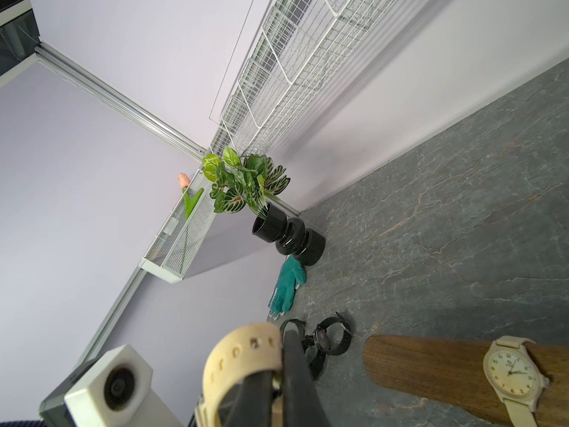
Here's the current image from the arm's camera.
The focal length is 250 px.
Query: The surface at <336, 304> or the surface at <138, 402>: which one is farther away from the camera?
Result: The surface at <336, 304>.
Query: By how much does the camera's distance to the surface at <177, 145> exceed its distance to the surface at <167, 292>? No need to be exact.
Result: About 158 millimeters.
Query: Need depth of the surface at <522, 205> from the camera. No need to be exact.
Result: About 320 millimeters.
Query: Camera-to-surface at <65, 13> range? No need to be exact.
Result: About 625 millimeters.
